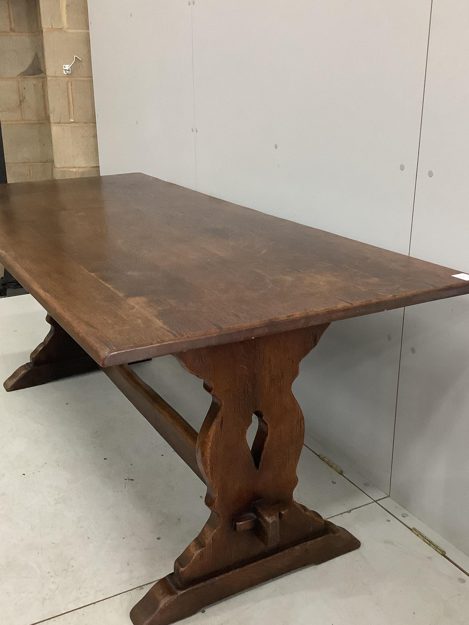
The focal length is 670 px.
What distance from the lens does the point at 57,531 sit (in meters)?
1.49

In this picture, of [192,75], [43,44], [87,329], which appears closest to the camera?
[87,329]

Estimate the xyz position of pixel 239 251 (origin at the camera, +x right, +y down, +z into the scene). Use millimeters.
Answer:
(10, -130, 1416)

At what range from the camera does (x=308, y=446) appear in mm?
1867

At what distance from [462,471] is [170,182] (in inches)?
59.1

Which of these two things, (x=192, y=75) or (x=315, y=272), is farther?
(x=192, y=75)

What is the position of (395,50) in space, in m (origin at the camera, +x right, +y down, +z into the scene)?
(0.34, -0.55, 1.42)

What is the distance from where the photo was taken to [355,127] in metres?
1.57

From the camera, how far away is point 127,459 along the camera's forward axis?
1.80 m

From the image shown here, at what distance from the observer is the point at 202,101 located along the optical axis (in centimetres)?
229

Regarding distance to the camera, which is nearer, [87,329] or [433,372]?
[87,329]

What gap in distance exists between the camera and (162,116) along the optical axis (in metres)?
2.63

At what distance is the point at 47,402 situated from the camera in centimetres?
213

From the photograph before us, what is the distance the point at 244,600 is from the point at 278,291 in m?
0.62

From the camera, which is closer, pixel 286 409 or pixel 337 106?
pixel 286 409

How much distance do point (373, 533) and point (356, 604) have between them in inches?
9.1

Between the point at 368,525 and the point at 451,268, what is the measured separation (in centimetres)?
62

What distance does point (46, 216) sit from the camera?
1.72 m

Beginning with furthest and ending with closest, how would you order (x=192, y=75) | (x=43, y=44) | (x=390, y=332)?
(x=43, y=44) → (x=192, y=75) → (x=390, y=332)

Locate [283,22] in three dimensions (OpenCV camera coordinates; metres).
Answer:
(0.13, -0.77, 1.78)

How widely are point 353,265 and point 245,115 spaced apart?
918mm

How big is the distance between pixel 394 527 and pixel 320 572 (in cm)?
24

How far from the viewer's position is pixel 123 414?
2.05m
